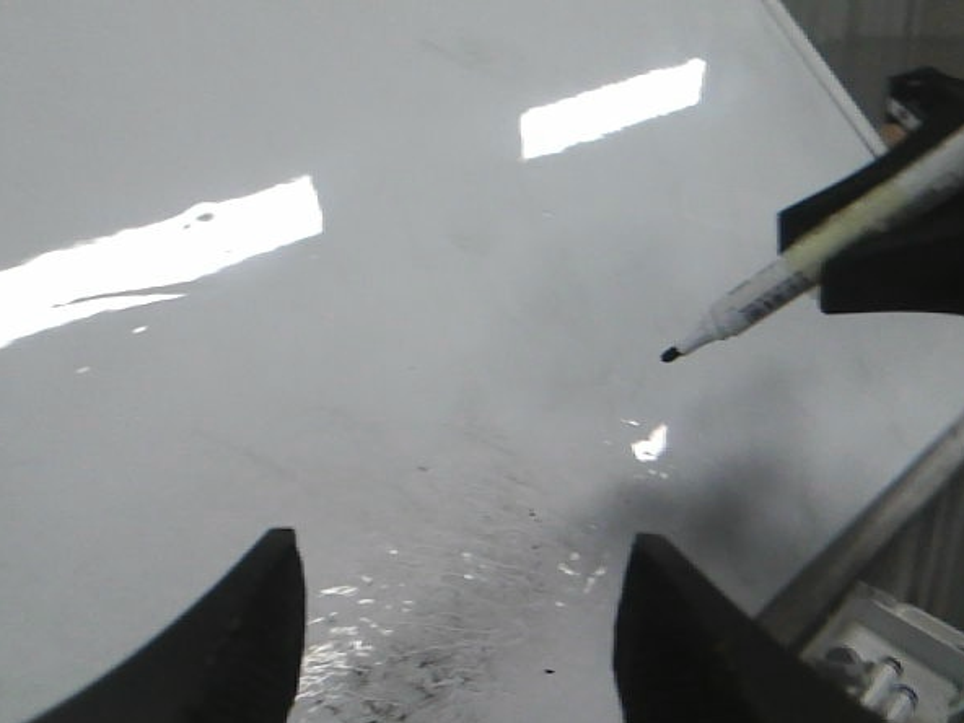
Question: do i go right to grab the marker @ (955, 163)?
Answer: yes

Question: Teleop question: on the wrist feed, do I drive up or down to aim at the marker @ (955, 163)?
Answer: up

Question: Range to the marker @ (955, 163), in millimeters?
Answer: 263

